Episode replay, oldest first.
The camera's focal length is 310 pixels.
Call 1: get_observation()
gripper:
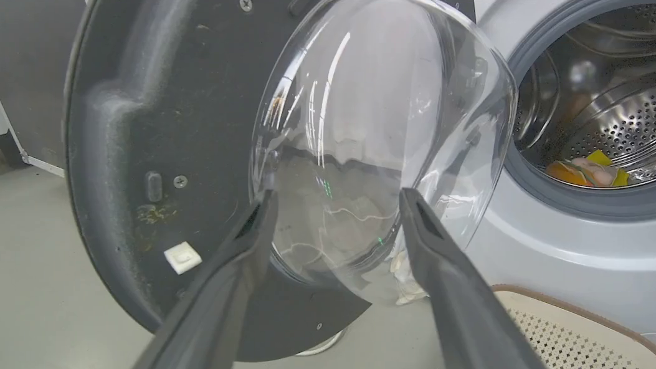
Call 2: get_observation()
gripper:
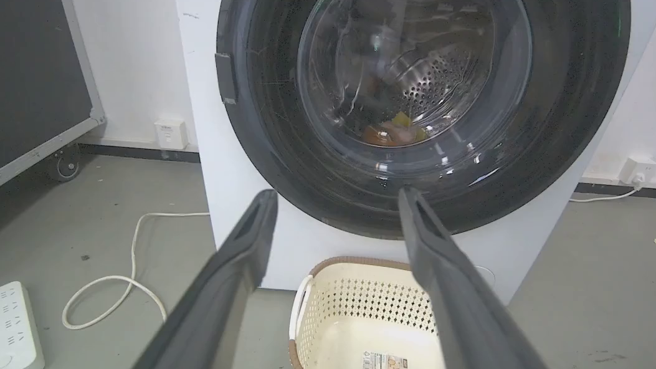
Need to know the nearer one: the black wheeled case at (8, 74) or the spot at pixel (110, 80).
black wheeled case at (8, 74)

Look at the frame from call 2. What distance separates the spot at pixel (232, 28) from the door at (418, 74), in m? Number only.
0.256

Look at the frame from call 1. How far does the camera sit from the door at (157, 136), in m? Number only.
0.148

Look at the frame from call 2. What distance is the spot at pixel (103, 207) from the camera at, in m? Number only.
0.918

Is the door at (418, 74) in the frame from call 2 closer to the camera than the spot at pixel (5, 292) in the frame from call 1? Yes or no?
Yes.

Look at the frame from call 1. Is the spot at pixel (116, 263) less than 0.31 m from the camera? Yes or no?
Yes.

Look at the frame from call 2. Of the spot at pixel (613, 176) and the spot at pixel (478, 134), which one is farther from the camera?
spot at pixel (613, 176)

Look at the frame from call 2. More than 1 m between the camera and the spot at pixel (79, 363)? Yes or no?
No.

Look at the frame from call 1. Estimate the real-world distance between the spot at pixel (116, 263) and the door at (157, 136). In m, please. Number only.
0.065

